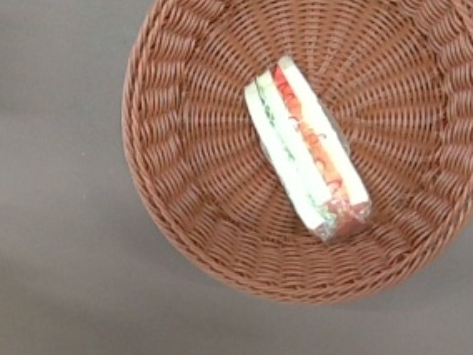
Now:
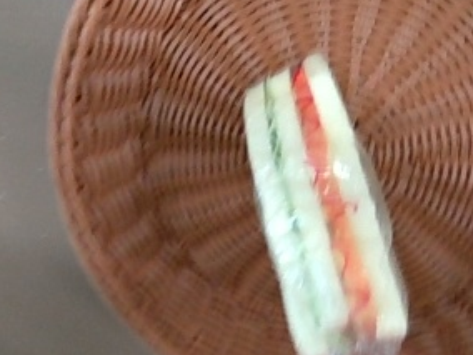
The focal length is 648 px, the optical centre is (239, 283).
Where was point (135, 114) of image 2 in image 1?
[174, 118]
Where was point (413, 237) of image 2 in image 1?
[370, 166]
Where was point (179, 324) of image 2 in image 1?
[223, 253]
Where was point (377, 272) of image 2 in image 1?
[344, 170]
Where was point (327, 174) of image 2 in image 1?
[303, 121]
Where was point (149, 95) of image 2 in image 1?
[181, 104]
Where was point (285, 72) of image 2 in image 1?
[267, 71]
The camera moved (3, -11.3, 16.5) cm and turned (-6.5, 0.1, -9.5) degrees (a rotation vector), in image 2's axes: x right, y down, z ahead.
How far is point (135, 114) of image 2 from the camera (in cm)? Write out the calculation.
Same point in image 1: (174, 118)
Lens distortion: small
Without the rotation = (174, 118) rotated by (6.5, -0.1, 9.5) degrees = (206, 28)
Shift in y = 28 − 114 = -86 px
Pixels from centre = 28 − 283 = -255 px
Depth = (focal length × move down − pixels from centre × move ahead) ÷ shift = (648 × (-11.3) − (-255) × 16.5) ÷ (-86) = (-7322.4 − (-4207.5)) ÷ (-86) = -3114.9 ÷ (-86) = 36.2 cm
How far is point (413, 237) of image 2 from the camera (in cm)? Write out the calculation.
Same point in image 1: (370, 166)
Lens distortion: small
Without the rotation = (370, 166) rotated by (6.5, -0.1, 9.5) degrees = (396, 113)
Shift in y = 113 − 237 = -124 px
Pixels from centre = 113 − 283 = -170 px
Depth = (focal length × move down − pixels from centre × move ahead) ÷ shift = (648 × (-11.3) − (-170) × 16.5) ÷ (-124) = (-7322.4 − (-2805)) ÷ (-124) = -4517.4 ÷ (-124) = 36.4 cm
